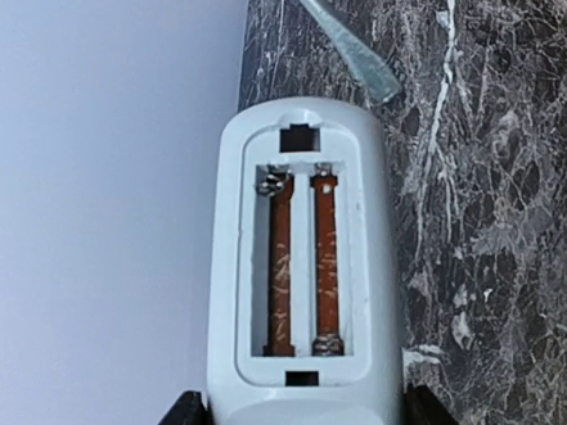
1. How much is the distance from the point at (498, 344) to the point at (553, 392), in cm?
As the crow flies, the point at (498, 344) to the point at (553, 392) is 3.3 cm.
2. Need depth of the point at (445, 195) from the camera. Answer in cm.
The camera is separated from the point at (445, 195) by 20.0 cm.
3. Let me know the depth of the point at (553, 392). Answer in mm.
From where the picture was taken, the point at (553, 392) is about 133 mm away.
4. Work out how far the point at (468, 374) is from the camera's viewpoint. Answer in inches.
The point at (468, 374) lies at roughly 6.9 in from the camera.
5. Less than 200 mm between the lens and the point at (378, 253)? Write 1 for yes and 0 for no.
1
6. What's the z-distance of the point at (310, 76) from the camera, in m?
The point at (310, 76) is at a depth of 0.352 m.
